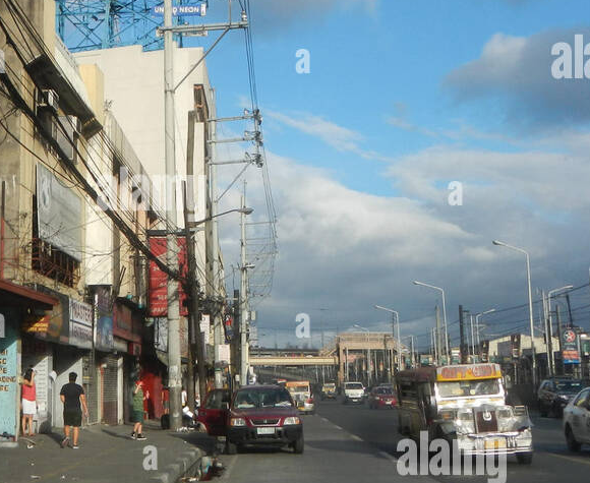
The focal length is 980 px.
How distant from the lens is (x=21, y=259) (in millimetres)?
22328

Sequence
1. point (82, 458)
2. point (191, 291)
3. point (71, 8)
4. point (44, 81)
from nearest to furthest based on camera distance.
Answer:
1. point (82, 458)
2. point (44, 81)
3. point (191, 291)
4. point (71, 8)

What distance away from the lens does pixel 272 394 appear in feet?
83.0

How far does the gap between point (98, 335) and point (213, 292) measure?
25.7 meters

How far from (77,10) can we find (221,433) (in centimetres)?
2816

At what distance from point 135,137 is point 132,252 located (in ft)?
45.8

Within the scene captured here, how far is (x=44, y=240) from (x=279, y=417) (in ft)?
23.2

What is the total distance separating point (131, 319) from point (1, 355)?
57.5 feet

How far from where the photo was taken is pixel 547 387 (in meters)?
50.0

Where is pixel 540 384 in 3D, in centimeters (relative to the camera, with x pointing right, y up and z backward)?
(1257, -746, -5361)

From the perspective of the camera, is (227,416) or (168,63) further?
(168,63)

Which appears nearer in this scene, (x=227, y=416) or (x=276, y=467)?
(x=276, y=467)

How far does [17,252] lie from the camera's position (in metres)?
22.2

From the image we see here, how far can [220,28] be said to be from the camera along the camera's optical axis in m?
30.9

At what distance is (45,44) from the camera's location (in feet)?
75.1

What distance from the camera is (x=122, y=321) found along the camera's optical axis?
36844mm

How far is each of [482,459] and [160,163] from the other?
34461 millimetres

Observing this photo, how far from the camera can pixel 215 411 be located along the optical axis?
1030 inches

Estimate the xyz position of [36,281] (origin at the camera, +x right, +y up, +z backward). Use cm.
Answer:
(-634, -97, -2355)

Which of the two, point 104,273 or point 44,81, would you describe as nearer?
point 44,81

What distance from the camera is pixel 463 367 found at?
69.7ft

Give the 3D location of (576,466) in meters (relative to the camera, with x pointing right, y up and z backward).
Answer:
(5.26, -4.27, -19.68)

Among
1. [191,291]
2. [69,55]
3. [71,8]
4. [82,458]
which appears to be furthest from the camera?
[71,8]
